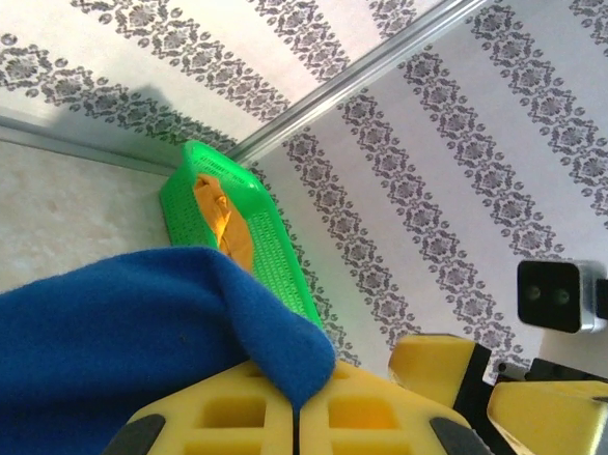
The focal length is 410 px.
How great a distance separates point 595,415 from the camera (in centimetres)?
15.3

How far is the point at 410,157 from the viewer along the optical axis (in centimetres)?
75.3

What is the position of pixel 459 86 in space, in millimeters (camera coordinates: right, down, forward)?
(274, -250, 724)

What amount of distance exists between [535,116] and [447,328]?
1.271 feet

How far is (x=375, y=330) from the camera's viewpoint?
77.0 centimetres

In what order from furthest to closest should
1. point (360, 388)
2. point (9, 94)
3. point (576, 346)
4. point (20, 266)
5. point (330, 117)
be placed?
point (330, 117), point (9, 94), point (20, 266), point (576, 346), point (360, 388)

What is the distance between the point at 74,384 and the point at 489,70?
785mm

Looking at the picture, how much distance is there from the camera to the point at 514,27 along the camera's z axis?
694 mm

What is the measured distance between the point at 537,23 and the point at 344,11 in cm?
33.4

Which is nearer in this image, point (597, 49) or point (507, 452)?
point (507, 452)

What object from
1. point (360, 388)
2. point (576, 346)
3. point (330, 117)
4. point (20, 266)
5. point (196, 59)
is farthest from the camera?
point (330, 117)

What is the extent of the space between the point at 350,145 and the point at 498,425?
673mm

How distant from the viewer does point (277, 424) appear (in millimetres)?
63

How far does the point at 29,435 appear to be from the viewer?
0.085 m

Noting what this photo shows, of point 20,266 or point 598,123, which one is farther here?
point 598,123

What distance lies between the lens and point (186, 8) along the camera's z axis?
47.4 cm

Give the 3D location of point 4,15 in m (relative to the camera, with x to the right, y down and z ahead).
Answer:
(-0.285, -0.203, 0.376)

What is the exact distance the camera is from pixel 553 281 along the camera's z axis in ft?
0.781

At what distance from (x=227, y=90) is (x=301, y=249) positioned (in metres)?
0.337

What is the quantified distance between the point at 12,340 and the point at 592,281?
0.858ft

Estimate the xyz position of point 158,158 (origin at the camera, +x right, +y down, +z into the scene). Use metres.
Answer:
(-0.262, -0.125, 0.726)

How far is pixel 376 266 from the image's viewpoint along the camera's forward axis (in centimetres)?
77.3

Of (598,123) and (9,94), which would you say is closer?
(9,94)
